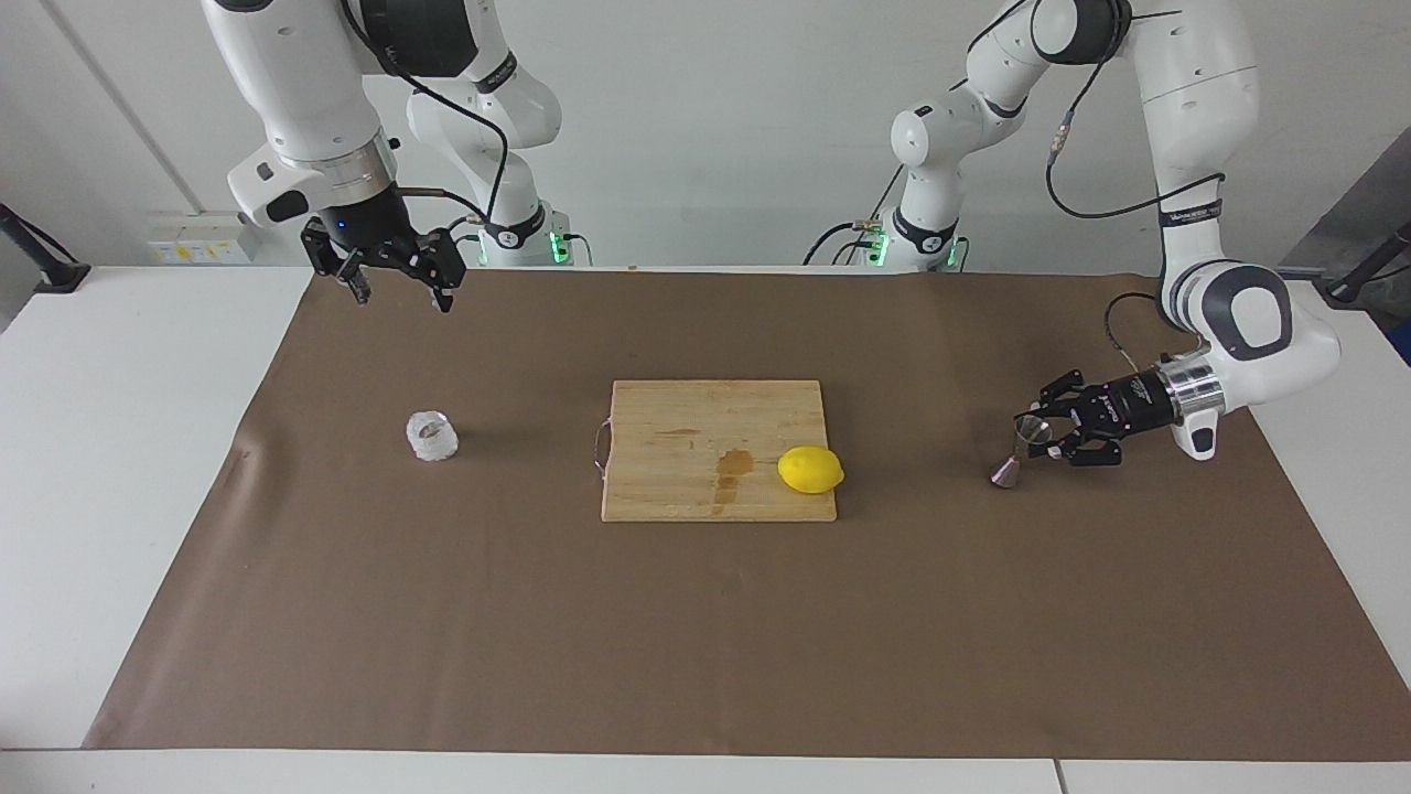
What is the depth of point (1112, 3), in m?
0.774
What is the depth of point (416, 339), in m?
1.148
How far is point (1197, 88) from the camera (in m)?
0.745
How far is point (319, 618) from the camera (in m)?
0.869
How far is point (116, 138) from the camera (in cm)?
167.1
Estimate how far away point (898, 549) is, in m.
0.935
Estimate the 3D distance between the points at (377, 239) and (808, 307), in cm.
75.8
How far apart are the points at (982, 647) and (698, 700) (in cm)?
36.6
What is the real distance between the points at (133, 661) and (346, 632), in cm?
25.0
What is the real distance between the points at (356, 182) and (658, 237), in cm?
146.3
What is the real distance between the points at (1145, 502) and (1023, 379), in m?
0.250
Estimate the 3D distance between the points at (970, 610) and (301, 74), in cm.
91.0
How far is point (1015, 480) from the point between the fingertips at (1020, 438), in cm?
9.8
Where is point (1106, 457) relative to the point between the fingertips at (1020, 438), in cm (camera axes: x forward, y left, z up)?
-7.2, -7.5, -1.9
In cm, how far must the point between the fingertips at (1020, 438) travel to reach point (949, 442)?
12.8
